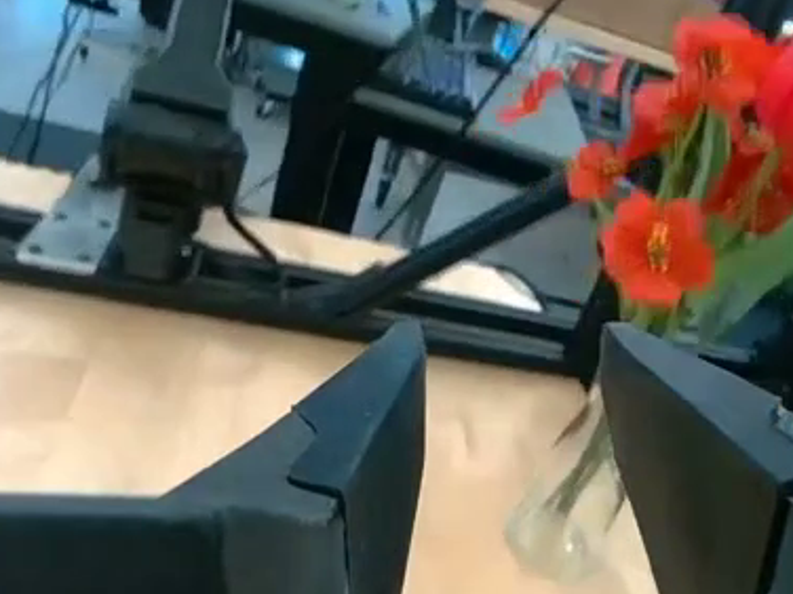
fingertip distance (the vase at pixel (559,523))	323 millimeters
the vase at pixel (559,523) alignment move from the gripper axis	53 millimeters right and 230 millimeters down
